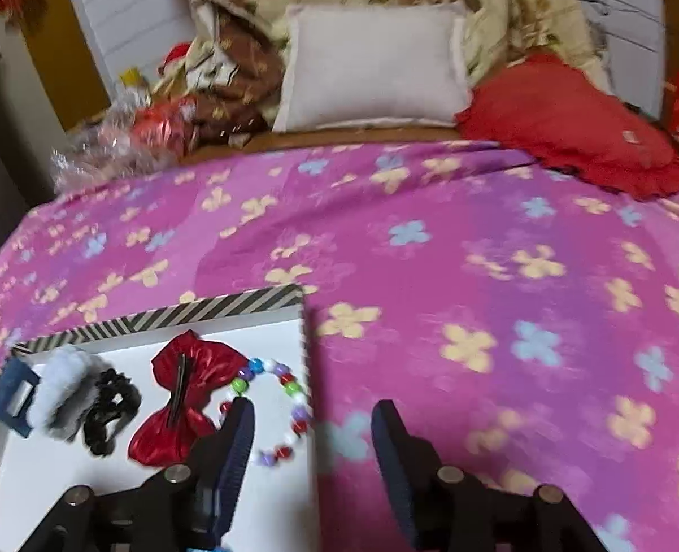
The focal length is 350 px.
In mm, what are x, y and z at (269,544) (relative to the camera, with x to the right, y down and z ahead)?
(-34, 140, 139)

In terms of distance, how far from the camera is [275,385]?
214mm

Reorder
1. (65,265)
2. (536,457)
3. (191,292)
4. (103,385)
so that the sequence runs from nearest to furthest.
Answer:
(536,457), (103,385), (191,292), (65,265)

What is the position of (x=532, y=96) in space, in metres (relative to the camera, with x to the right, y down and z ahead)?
(0.310, -0.295, 0.436)

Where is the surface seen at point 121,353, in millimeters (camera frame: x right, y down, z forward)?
(-189, 64, 252)

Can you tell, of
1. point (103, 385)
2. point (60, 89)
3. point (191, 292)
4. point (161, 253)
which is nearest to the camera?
point (103, 385)

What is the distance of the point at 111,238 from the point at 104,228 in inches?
2.45

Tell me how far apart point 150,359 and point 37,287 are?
348 millimetres

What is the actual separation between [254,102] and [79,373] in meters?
0.644

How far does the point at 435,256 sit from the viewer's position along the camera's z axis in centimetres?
28.8

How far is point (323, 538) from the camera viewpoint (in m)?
0.141

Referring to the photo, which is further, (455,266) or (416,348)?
(455,266)

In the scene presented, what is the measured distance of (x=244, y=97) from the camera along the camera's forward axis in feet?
2.146

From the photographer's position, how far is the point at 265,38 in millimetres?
662

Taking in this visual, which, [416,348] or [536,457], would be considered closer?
[536,457]

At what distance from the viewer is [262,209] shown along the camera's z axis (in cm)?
36.3

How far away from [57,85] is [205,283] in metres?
1.313

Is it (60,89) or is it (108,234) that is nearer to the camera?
(108,234)

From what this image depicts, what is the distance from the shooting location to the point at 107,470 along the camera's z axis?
174 millimetres

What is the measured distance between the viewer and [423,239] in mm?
305

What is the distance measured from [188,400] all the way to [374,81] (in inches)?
25.20

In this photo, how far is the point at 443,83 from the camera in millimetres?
584

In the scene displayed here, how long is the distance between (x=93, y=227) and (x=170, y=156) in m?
0.260
